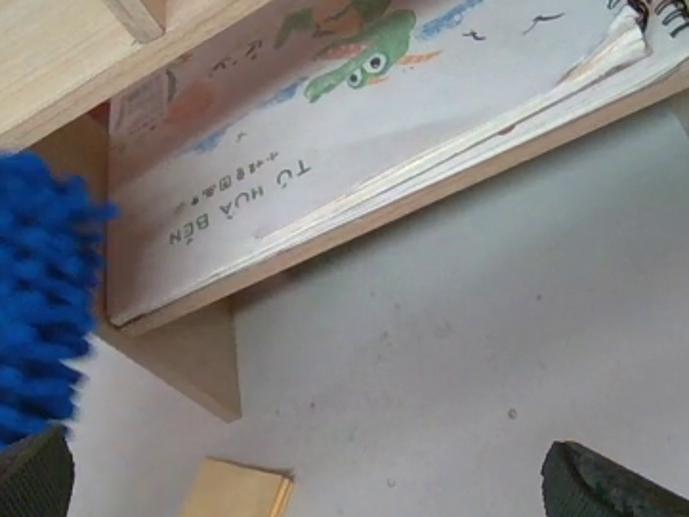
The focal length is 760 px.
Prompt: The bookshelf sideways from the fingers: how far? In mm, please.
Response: left 95

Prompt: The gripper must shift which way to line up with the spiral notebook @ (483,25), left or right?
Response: right

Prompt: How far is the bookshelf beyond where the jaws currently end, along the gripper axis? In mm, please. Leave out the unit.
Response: 222

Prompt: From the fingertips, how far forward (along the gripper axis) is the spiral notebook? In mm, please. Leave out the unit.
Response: 261

